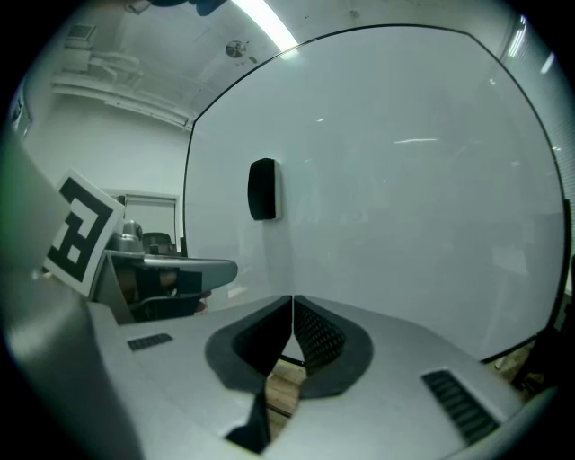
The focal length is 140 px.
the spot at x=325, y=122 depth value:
19.9 centimeters
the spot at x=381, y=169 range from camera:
16.3 centimeters
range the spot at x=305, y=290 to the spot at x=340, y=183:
18.4 centimeters
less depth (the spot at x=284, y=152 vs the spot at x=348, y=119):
The spot at x=348, y=119
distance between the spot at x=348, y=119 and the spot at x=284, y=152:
12.9 centimeters
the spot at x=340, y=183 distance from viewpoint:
19.3 centimeters
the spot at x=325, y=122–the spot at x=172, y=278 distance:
29.8 centimeters
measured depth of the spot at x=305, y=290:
22.2 centimeters
